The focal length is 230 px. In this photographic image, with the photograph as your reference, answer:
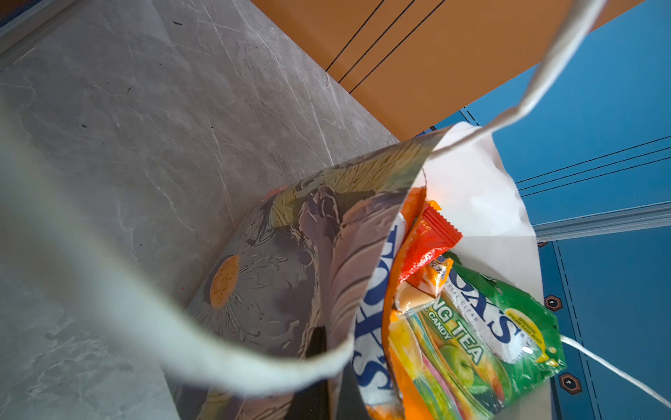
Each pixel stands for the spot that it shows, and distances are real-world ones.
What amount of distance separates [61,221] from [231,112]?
8.77 inches

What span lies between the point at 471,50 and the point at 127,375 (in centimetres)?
65.7

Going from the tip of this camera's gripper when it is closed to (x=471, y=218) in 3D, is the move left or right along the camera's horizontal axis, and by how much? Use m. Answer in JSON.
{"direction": "right", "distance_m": 0.109}

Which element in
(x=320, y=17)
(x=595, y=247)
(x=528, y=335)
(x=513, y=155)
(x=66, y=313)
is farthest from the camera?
(x=595, y=247)

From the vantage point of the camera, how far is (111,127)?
0.851ft

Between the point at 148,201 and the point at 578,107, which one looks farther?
the point at 578,107

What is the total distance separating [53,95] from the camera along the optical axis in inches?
9.37

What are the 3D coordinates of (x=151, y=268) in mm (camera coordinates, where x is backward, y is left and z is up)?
(-249, 187, -61)

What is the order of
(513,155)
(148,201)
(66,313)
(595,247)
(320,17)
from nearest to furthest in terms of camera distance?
(66,313) < (148,201) < (320,17) < (513,155) < (595,247)

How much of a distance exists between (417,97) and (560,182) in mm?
502

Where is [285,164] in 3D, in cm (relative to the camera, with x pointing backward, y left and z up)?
(-38.5, 7.0, 6.4)

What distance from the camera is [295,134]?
0.415 metres

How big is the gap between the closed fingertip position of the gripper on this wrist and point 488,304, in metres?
0.152

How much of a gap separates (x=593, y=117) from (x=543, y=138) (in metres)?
0.084

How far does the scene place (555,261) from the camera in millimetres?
816

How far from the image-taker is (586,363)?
67.0cm

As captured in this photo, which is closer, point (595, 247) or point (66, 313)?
point (66, 313)

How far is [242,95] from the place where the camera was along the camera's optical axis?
37.1cm

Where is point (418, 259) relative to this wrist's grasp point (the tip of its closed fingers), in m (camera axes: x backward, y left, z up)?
(-0.065, -0.061, 0.016)

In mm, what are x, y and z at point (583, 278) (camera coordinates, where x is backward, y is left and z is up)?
(-748, -814, -215)

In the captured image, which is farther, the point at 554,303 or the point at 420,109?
the point at 554,303

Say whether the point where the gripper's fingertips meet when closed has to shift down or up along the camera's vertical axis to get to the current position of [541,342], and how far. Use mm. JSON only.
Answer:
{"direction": "down", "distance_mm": 40}

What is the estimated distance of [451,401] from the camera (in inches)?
6.06

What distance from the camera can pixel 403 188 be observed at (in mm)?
87

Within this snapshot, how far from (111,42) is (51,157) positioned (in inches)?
5.92

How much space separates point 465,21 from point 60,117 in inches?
22.63

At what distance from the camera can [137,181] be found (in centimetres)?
26.1
